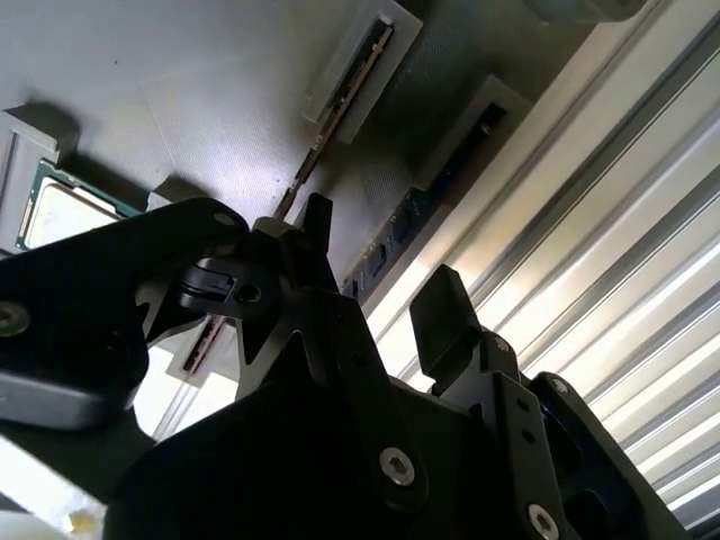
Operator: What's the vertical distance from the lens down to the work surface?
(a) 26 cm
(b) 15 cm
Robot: (b) 15 cm
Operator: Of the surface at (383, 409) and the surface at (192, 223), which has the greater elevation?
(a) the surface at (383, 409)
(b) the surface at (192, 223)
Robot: (a) the surface at (383, 409)
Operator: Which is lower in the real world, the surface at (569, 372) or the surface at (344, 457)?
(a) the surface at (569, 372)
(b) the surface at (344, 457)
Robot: (a) the surface at (569, 372)
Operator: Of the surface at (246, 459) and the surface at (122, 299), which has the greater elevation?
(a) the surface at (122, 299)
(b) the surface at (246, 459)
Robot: (b) the surface at (246, 459)
